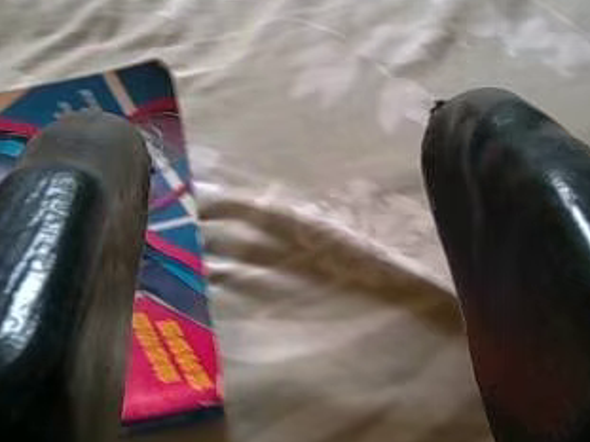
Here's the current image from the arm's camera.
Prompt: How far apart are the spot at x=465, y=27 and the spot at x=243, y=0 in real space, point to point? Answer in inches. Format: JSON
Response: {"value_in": 4.2}

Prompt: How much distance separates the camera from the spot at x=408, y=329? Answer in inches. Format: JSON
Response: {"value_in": 10.7}

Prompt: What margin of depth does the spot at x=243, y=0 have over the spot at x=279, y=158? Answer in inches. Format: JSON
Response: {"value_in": 2.4}

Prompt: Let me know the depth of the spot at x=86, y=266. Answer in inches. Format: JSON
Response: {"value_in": 2.5}

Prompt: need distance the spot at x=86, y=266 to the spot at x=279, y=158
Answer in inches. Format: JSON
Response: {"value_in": 9.8}

